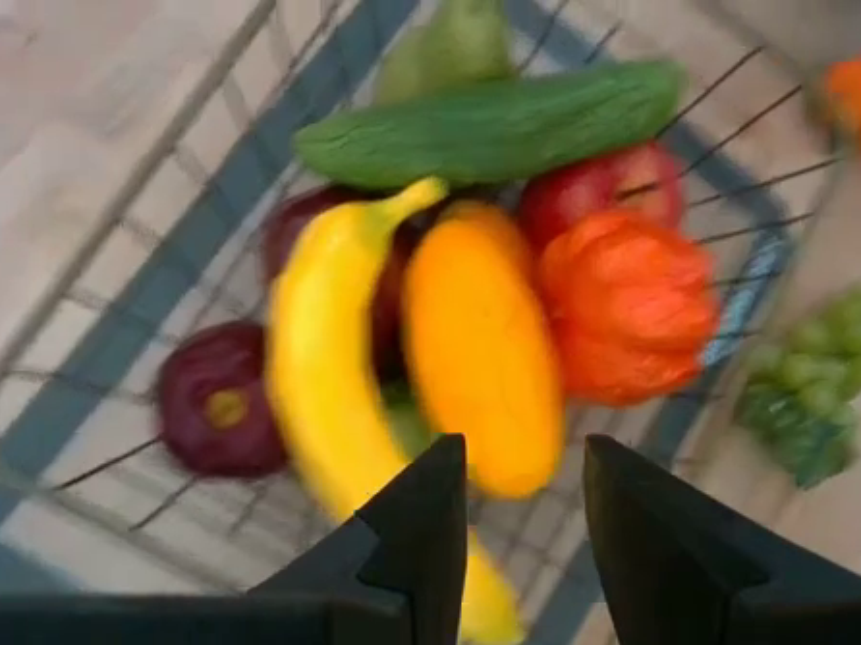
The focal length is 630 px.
the cucumber width across:
4.1 centimeters
the cucumber longest dimension:
15.8 centimeters
the cucumber/the yellow banana farther from lens:
the cucumber
